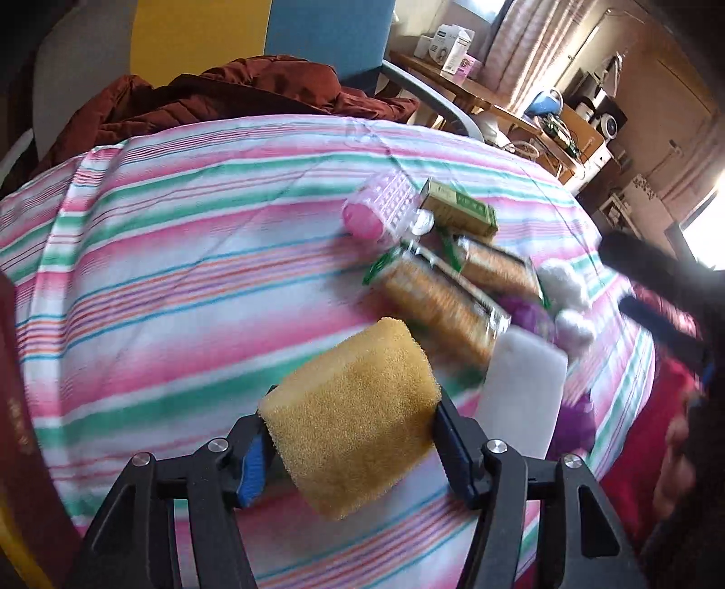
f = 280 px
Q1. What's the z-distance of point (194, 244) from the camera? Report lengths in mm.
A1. 159

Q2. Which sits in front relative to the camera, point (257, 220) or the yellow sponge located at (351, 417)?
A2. yellow sponge located at (351, 417)

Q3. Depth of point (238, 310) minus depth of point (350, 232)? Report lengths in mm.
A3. -49

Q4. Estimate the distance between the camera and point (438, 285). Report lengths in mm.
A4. 177

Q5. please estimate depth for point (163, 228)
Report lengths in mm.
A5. 157

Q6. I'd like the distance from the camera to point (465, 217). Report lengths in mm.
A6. 217

